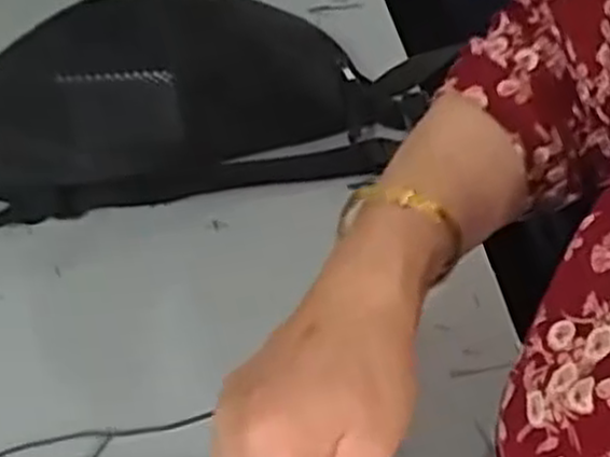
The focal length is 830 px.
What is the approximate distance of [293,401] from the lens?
281 mm

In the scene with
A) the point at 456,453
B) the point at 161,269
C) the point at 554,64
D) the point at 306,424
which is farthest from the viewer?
the point at 161,269

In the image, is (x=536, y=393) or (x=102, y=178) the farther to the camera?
(x=102, y=178)

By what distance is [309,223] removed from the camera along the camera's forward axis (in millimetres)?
563

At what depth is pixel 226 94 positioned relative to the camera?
0.551m

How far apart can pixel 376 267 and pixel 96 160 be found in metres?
0.295

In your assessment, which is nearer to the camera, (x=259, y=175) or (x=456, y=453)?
(x=456, y=453)

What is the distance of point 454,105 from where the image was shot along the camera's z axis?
37.0 centimetres

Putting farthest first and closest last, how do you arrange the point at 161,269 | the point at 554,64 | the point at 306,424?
the point at 161,269, the point at 554,64, the point at 306,424

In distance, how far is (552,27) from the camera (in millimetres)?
370

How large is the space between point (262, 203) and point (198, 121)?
0.230 ft

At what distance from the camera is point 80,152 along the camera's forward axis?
1.807ft

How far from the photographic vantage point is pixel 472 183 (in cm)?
35.1

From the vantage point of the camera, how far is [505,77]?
14.38 inches

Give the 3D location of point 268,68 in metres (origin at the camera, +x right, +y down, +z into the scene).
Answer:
(-0.025, -0.110, 0.572)

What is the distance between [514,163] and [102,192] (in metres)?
0.306

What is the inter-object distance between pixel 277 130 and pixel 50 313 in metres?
0.195

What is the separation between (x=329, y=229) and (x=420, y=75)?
0.126m

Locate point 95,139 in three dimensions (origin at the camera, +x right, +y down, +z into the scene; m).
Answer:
(-0.139, -0.059, 0.548)

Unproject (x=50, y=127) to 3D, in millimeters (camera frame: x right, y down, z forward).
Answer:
(-167, -66, 540)

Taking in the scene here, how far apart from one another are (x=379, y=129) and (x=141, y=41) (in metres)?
0.175

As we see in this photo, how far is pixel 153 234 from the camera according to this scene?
1.812ft

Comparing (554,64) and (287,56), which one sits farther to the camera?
(287,56)
